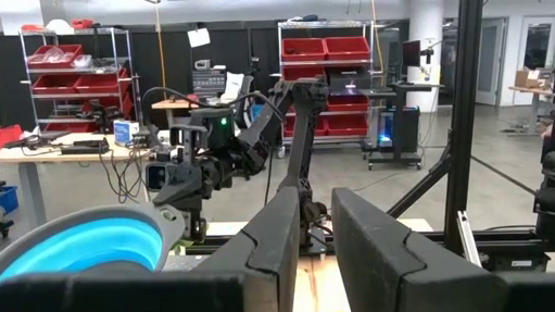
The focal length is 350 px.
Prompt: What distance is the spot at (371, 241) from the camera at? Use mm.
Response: Estimated at 72 millimeters.

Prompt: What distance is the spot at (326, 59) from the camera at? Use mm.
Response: Estimated at 4442 millimeters.

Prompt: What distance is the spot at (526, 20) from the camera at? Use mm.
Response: Estimated at 4978 millimeters.

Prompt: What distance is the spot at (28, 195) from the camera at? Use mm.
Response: Estimated at 2580 millimeters.

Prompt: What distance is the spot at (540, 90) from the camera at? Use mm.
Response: Estimated at 4736 millimeters.

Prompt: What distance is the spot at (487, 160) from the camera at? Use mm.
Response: Estimated at 4136 millimeters.

